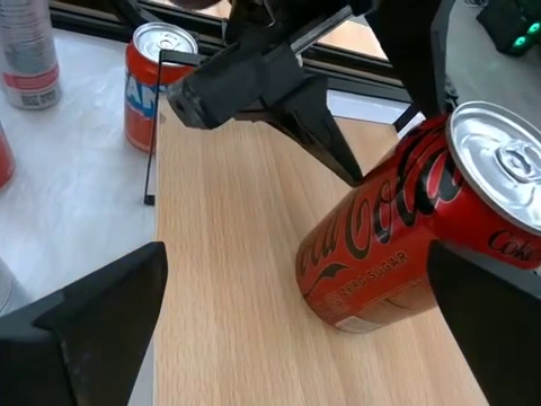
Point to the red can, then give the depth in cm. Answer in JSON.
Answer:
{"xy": [398, 244], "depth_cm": 14.7}

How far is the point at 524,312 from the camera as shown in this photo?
0.074 meters

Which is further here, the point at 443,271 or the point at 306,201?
the point at 306,201

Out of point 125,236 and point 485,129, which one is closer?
point 485,129

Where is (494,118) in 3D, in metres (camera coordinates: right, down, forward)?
(0.090, -0.034, 0.148)

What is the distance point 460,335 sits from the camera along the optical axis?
0.094 metres

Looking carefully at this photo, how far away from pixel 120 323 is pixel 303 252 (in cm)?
14.2

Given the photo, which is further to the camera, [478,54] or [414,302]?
[478,54]

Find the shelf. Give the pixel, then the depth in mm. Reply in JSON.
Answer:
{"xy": [230, 259], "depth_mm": 204}

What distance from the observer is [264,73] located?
14.5 centimetres

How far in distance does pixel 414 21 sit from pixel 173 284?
18.6 cm

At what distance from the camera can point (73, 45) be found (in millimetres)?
434

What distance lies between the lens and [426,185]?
5.28 inches

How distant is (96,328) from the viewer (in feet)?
0.222

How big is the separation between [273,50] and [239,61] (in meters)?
0.016

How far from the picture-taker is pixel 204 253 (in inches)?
7.88

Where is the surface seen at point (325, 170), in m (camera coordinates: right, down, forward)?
(0.039, -0.023, 0.262)

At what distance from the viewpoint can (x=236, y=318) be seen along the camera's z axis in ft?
0.619

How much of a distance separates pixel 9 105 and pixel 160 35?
0.184 m
